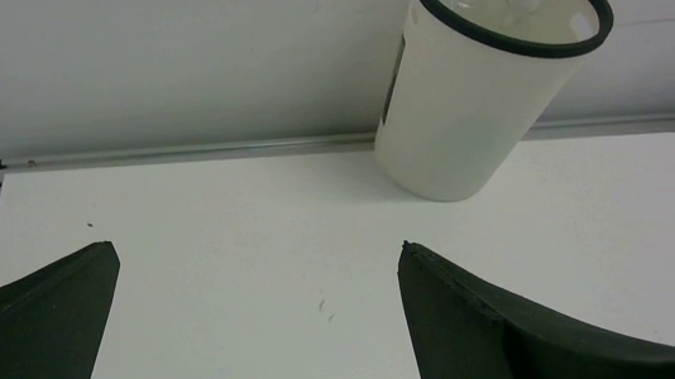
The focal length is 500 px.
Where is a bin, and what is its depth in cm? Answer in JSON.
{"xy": [460, 129], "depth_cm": 52.9}
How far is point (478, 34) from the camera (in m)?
0.440
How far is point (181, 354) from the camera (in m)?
0.481
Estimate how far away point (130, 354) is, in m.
0.476
